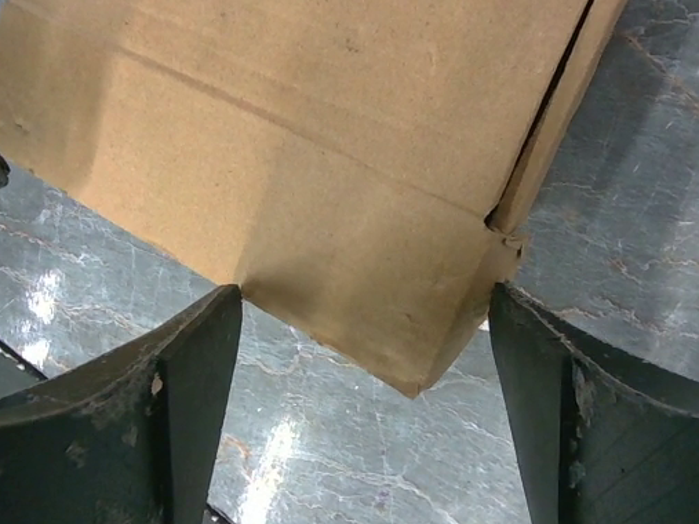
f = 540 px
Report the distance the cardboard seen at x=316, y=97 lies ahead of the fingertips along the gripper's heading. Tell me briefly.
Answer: Around 3.6 cm to go.
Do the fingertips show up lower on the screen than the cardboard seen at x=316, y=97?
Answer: Yes.
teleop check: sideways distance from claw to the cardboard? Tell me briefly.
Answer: Estimate: 1.2 cm left.
